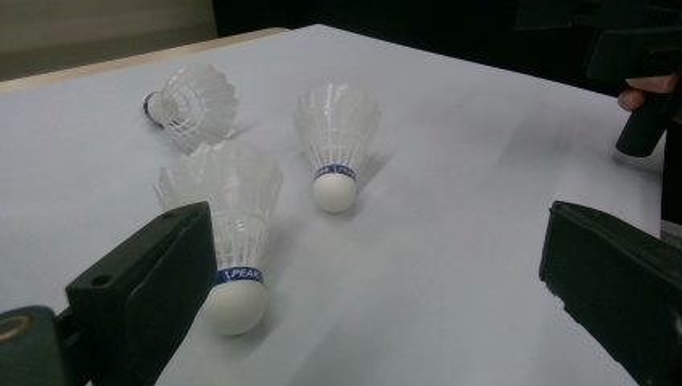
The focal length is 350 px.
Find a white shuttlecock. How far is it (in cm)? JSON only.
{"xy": [229, 176], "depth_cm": 16.4}
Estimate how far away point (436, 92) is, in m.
0.39
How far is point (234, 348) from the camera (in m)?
0.15
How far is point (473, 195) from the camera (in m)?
0.24
